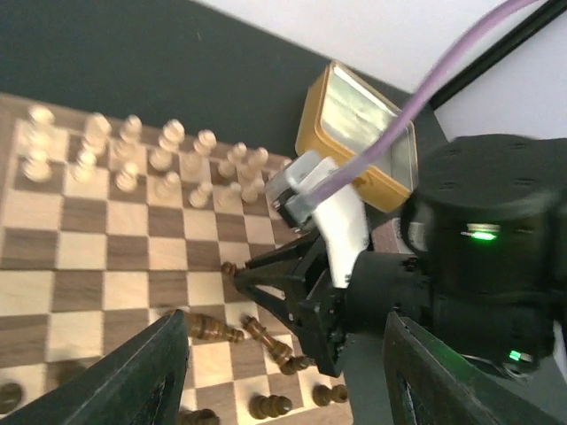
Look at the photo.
From the wrist camera's point of view, how high or low is the pawn located at (275, 406) relative to the gripper's aim? (in centimetres)

15.3 down

What forward advance puts the fingertips level with the pale chessmen located at (127, 177)? (in centimetres) Number only.

19.0

Is the pale chessmen located at (127, 177) left or right of the robot hand?

left

Estimate how far the pawn located at (275, 406) sits to the left or right of the gripper tips. (in centimetres)

0.9 left

State the distance between the gripper fingertips and the board located at (97, 257). (in centimetres) Number only.

20.7

How much farther forward along the tool axis is the pawn located at (275, 406) than the fingertips? (in centimetres) Number only.

8.7

